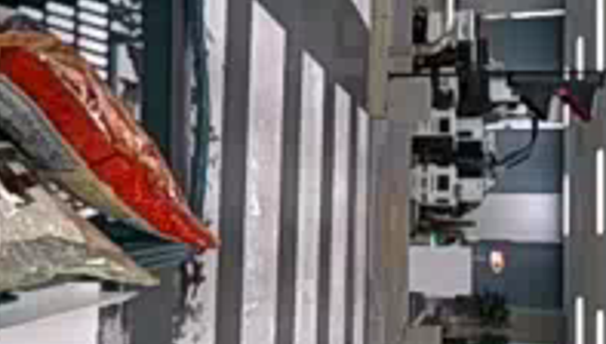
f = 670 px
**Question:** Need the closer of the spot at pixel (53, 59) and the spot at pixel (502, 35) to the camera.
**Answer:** The spot at pixel (53, 59).

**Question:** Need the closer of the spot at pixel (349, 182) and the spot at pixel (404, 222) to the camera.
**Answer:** The spot at pixel (349, 182).

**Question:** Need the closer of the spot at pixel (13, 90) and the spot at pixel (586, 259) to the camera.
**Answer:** The spot at pixel (13, 90).

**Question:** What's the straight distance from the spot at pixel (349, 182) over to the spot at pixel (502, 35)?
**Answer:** 10.22 m.

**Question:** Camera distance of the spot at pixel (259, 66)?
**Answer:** 3.39 m.

